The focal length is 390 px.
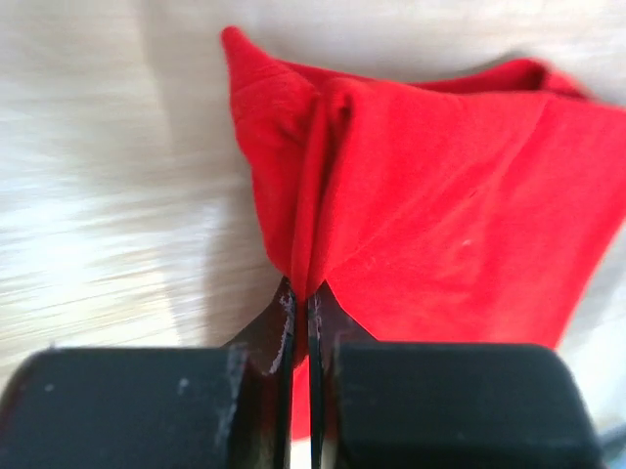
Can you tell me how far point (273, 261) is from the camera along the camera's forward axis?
149 mm

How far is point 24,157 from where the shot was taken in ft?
0.437

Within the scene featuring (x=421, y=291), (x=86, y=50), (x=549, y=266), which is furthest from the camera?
(x=549, y=266)

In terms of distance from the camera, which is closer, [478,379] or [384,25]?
[478,379]

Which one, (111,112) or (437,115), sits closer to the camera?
(111,112)

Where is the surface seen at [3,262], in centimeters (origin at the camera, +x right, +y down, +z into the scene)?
(-12.0, 1.0, 14.7)

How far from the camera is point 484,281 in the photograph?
0.777 ft

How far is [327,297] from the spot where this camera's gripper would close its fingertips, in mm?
32

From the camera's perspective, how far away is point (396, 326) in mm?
221

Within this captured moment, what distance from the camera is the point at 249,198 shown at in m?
0.170

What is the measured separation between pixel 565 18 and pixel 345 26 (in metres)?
0.114

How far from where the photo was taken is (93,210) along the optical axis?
149mm

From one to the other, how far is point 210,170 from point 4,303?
100mm

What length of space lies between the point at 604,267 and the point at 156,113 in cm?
33.9

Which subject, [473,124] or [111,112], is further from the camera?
[473,124]

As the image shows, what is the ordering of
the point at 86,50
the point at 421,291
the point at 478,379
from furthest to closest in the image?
the point at 421,291, the point at 86,50, the point at 478,379

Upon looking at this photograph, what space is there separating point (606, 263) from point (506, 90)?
0.668 ft

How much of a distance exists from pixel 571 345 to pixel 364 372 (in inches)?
15.93

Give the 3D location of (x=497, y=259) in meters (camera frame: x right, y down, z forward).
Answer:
(0.112, 0.014, 0.233)

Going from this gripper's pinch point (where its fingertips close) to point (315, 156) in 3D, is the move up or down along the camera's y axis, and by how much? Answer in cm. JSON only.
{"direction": "up", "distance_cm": 4.7}

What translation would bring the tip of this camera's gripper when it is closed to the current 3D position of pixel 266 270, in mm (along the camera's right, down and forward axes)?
(-20, -1, 43)

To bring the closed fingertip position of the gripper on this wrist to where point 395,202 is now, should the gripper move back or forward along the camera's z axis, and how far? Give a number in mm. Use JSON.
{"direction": "forward", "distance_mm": 21}

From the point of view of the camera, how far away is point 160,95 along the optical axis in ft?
0.454

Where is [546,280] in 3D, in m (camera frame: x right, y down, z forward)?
(0.161, 0.031, 0.264)

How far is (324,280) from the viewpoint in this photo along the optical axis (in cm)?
14.0

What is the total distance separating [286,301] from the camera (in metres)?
0.114
